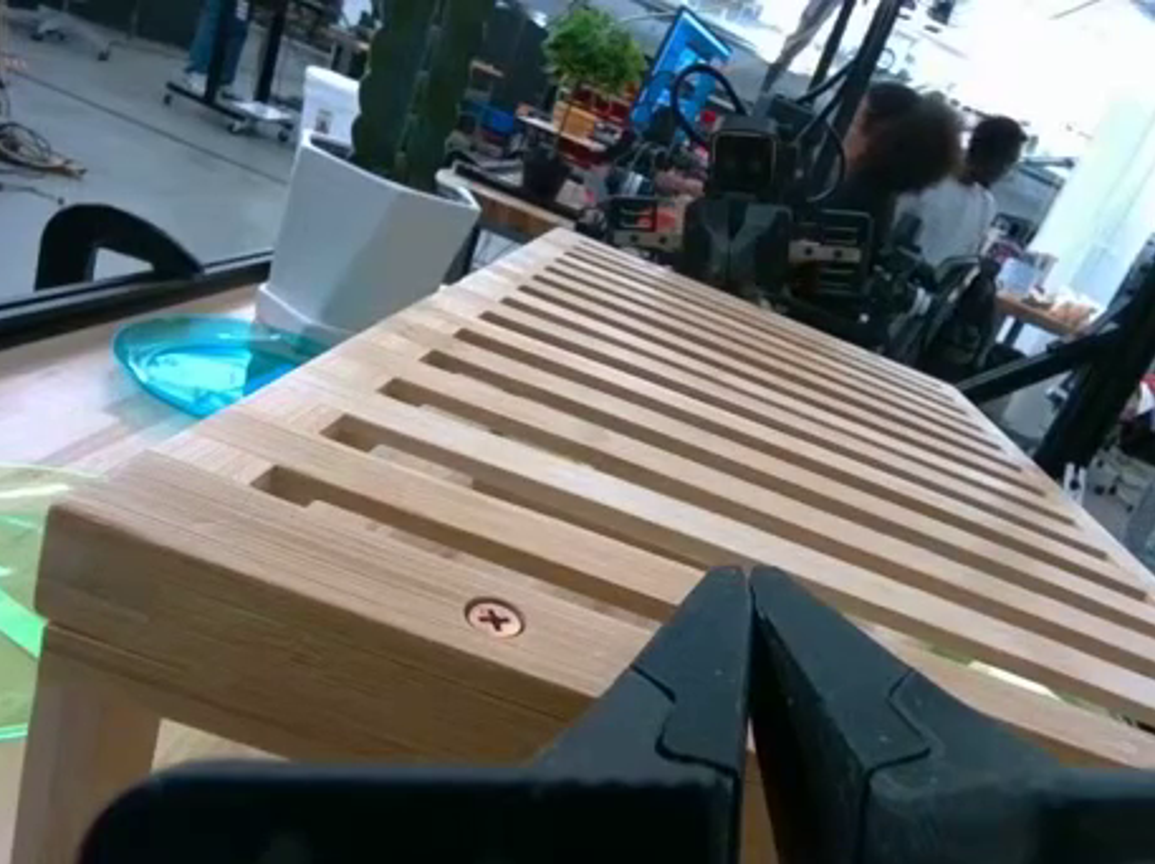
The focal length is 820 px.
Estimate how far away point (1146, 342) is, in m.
0.742
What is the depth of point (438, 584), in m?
0.122
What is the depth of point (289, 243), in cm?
59.2
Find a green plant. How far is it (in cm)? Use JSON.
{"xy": [413, 72], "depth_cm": 57.5}
